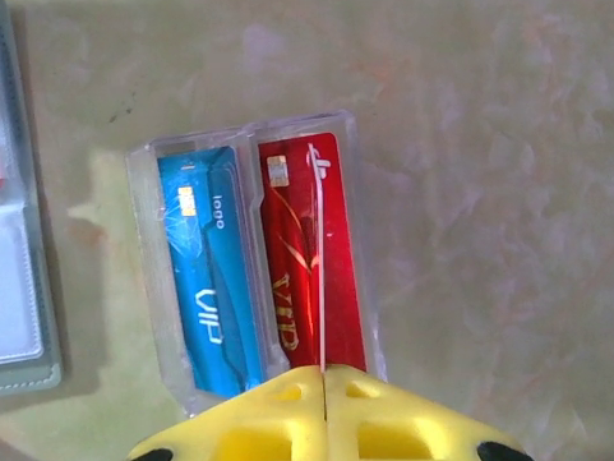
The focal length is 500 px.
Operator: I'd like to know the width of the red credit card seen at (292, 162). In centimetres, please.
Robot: I'd say 3 centimetres.
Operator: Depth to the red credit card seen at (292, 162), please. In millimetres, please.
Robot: Looks like 164 millimetres.
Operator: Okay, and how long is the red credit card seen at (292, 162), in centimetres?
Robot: Somewhere around 7 centimetres.
